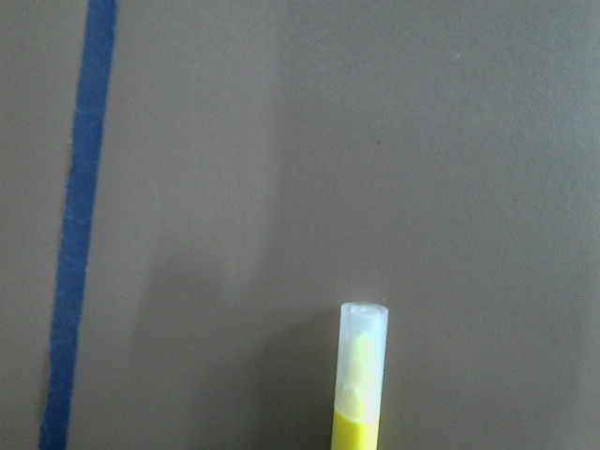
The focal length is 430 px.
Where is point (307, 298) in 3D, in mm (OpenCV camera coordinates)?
(2, 26, 151)

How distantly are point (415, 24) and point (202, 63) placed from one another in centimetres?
7.2

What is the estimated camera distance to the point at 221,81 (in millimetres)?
144

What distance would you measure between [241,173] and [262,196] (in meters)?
0.01

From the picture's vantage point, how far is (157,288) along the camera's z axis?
0.494 ft

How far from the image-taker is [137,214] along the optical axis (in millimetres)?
148

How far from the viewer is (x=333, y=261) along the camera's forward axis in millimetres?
150

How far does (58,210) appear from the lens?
5.81 inches

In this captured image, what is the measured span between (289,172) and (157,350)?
0.08 meters

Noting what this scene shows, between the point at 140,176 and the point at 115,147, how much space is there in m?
0.01

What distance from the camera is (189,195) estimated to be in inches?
5.81

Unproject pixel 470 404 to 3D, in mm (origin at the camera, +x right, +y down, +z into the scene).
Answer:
(61, 65, 156)

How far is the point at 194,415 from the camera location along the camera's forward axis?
15.5 centimetres

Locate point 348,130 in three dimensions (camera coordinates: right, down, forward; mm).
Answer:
(16, -31, 146)

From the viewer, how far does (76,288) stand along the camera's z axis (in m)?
0.15

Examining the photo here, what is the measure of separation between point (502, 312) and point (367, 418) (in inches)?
2.36

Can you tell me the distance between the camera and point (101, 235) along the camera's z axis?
0.488 feet

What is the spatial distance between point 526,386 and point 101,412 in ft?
0.50
